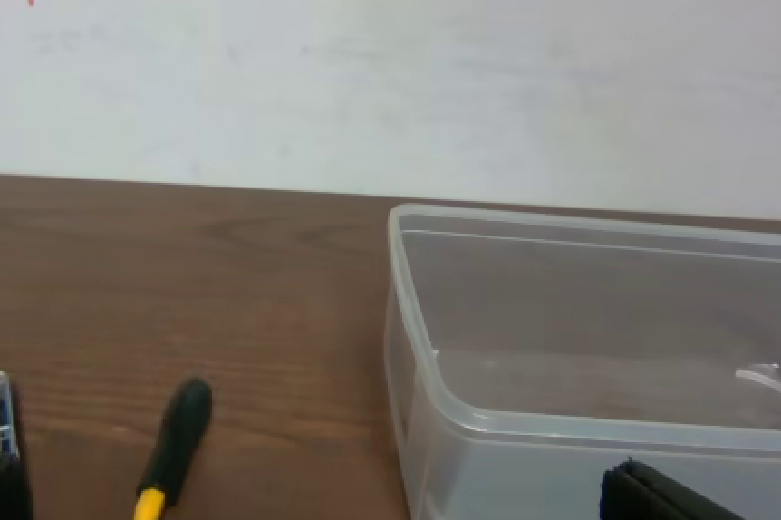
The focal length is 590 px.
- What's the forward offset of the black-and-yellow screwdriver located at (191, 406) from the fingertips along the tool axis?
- 20 cm.
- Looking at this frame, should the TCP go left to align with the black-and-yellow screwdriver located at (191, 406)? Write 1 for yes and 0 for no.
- 1
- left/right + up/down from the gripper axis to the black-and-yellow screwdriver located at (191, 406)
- 7 cm left, 14 cm down.
